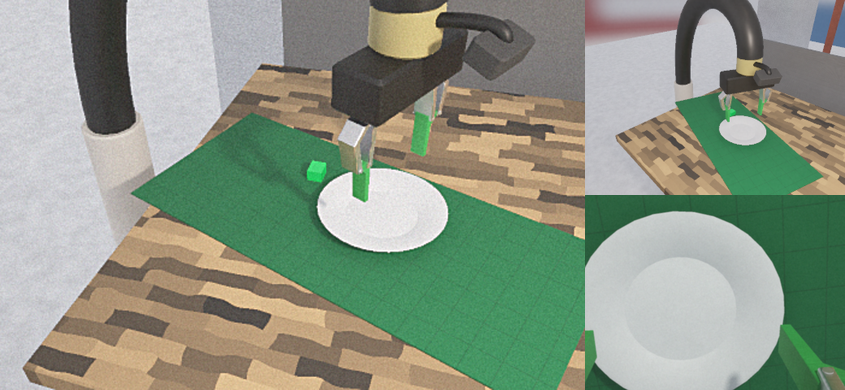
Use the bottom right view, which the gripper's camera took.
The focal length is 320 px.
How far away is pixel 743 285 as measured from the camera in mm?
246

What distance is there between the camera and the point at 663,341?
0.261 meters

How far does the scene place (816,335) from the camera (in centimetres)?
27.6

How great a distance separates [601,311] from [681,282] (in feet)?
0.212

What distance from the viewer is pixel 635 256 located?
0.229 m

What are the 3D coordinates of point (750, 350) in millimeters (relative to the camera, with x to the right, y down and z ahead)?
(28, 46, 262)

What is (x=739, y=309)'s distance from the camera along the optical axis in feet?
0.841

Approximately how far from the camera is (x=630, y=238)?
0.724 ft

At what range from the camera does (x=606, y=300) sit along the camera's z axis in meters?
0.238

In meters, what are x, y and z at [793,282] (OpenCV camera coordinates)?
(0.060, -0.008, 0.258)

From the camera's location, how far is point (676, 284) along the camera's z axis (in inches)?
9.66

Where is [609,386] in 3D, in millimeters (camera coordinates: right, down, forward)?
(-92, 81, 276)

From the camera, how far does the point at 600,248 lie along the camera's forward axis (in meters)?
0.220
